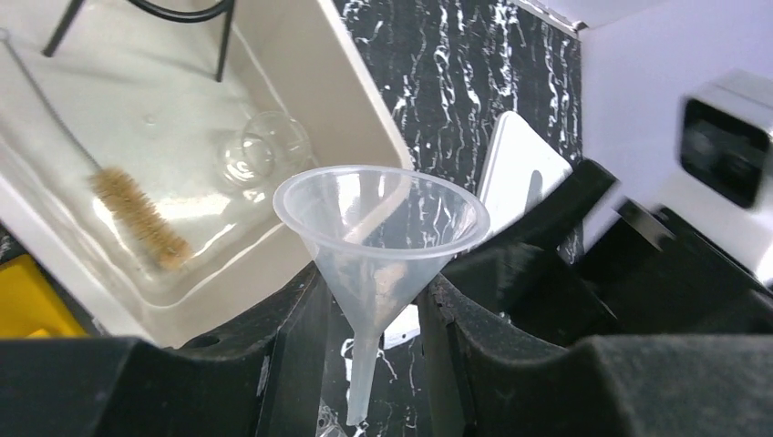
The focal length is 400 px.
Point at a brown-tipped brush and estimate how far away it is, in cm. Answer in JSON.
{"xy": [119, 193], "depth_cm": 29.9}
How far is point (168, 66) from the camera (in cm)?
32.6
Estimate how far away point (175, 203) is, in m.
0.326
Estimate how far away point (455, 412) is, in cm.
7.4
